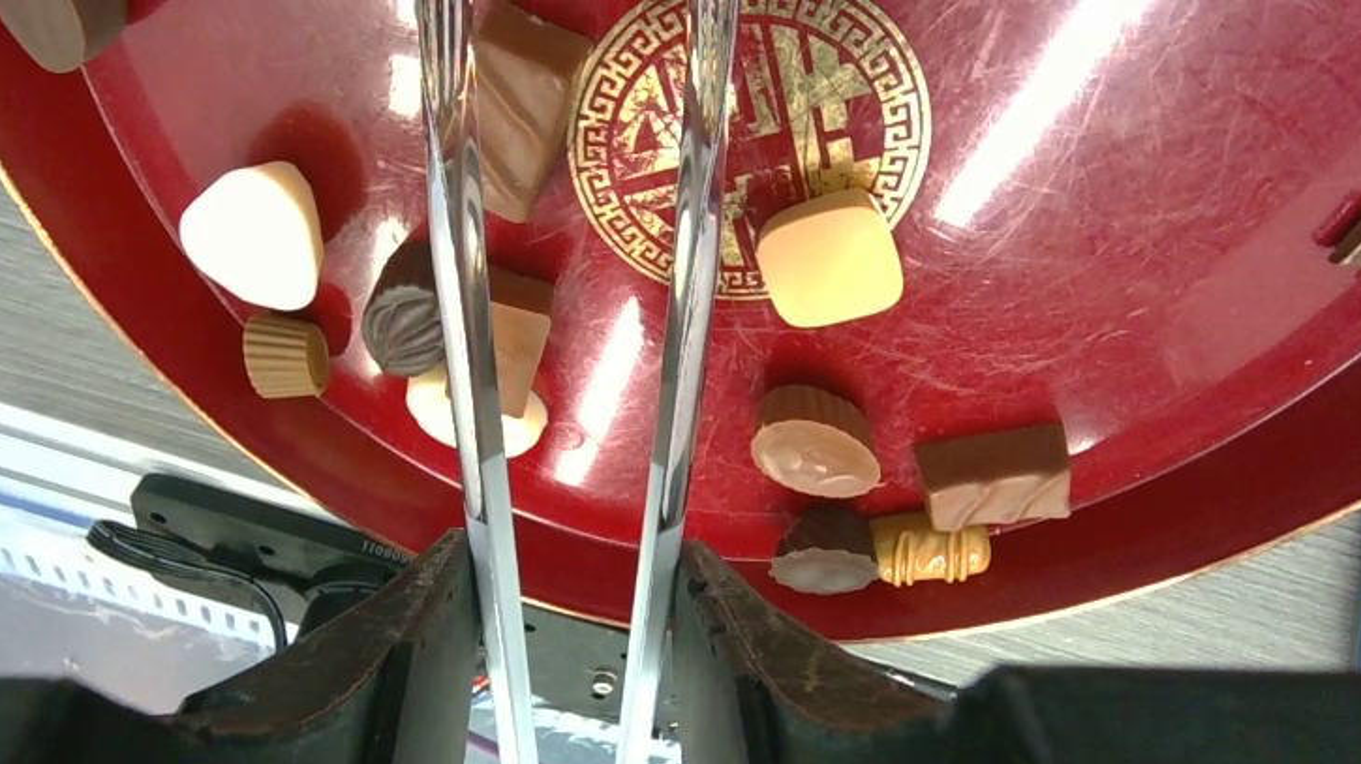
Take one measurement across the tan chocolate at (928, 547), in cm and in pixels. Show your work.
Actual span ≈ 2.9 cm
Edge pixels: (875, 551), (987, 543)
Span in pixels = √((987 − 875)² + (551 − 543)²) = 112 px
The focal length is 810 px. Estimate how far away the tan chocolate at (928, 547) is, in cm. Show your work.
Distance from the camera = focal length × actual span ÷ span in pixels = 810 × 2.9 ÷ 112 = 21.0 cm
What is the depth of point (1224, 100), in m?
0.141
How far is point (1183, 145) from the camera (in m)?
0.147
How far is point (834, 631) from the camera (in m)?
0.246
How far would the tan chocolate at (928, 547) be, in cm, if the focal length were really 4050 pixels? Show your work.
Distance from the camera = focal length × actual span ÷ span in pixels = 4050 × 2.9 ÷ 112 = 104.9 cm
